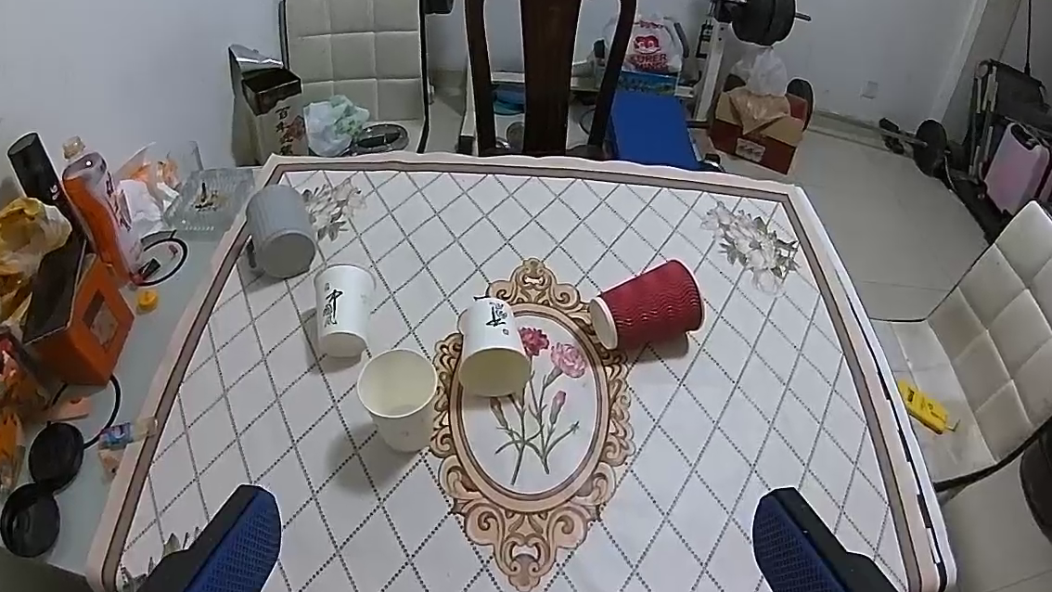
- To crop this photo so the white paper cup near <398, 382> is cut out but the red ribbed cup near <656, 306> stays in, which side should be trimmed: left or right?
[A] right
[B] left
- [B]
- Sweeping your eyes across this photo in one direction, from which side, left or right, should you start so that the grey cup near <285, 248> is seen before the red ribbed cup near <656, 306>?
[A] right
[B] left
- [B]
